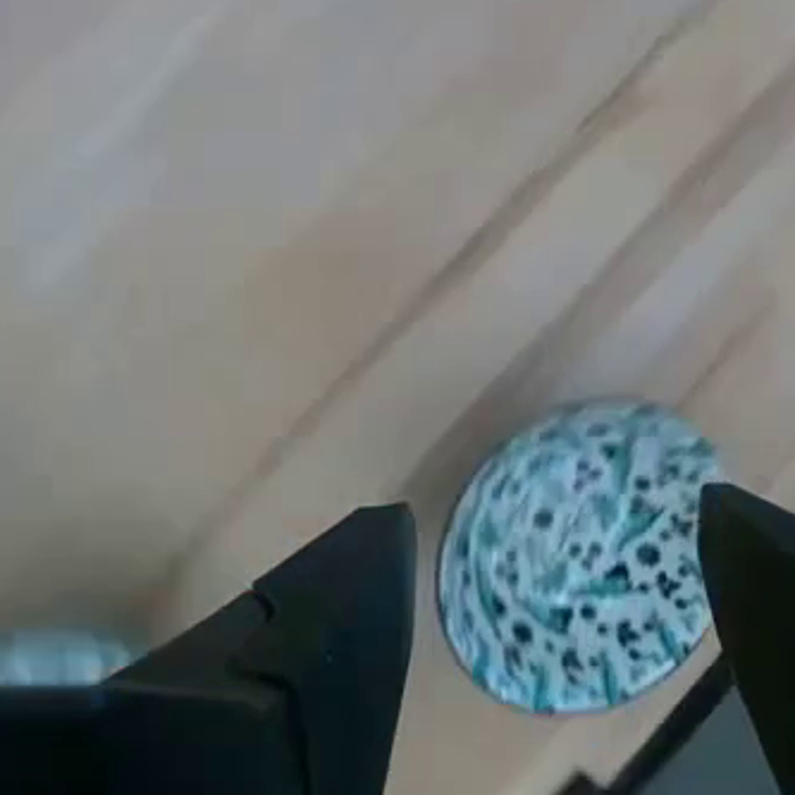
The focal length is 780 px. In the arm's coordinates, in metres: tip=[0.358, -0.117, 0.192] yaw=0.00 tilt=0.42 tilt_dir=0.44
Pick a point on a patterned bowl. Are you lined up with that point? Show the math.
Patterned bowl: pixel (576, 617)
Spot straight below the gripper: (311, 348)
Offset right in the picture ≈ 0.083 m
Offset up in the picture ≈ -0.098 m
Picture right, in the arm's axes = (cos(yaw), sin(yaw)) = (cos(0.00), sin(0.00)) = (1.000, 0.000)
Picture up, in the arm's axes = (-sin(yaw), cos(yaw)) = (0.000, 1.000)
Move = offset right × picture right + offset up × picture up = 0.083 × (1.000, 0.000) + (-0.098) × (0.000, 1.000) = (0.083, -0.098) m
New position = tip + move = (0.358, -0.117) + (0.083, -0.098) = (0.441, -0.215) m
Distance to move = √(0.083² + (-0.098)²) = 0.128 m
Lined up (within 0.02 m)? 0.128 ≥ 0.02, so no
